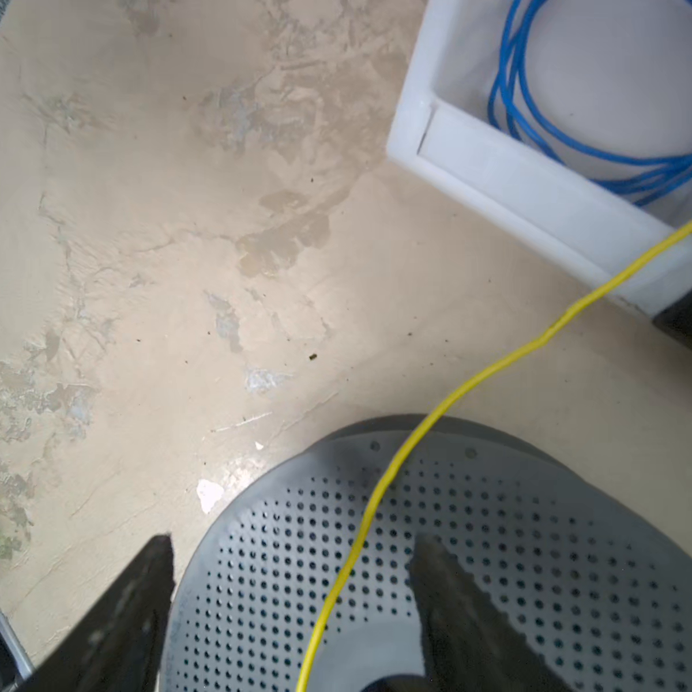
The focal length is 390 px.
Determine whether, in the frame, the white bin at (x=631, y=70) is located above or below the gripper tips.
above

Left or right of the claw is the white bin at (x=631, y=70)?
right

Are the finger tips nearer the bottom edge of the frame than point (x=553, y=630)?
no

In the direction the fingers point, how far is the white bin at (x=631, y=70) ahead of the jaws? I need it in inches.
~5.4 inches

